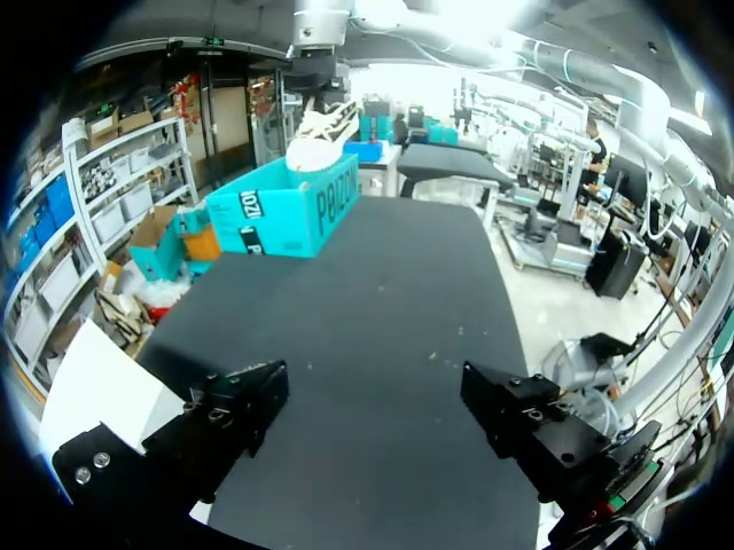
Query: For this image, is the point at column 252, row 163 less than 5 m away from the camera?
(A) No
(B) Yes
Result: B
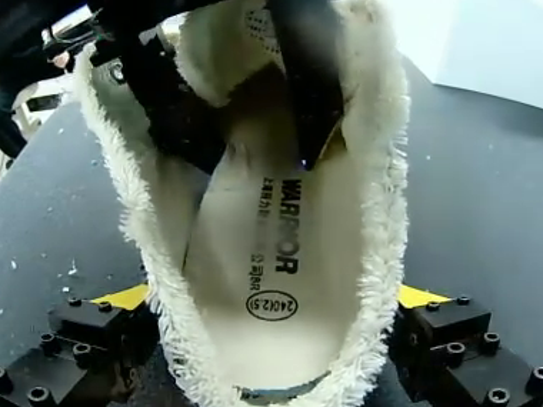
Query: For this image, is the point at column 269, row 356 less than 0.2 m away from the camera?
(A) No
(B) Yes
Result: B
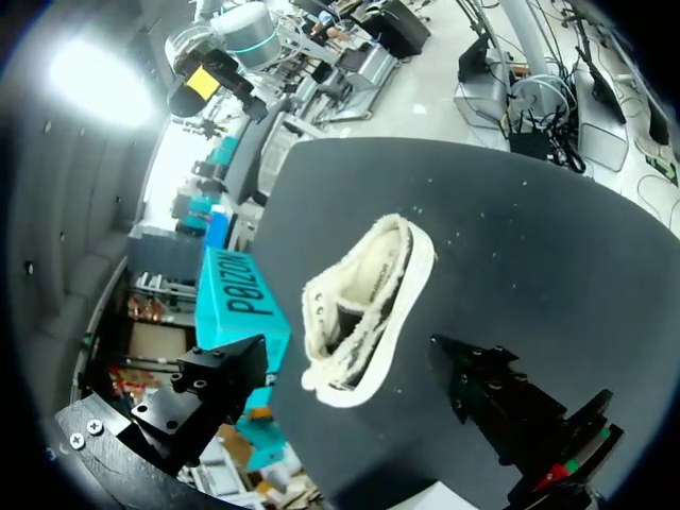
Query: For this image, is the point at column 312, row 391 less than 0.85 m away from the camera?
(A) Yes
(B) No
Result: A
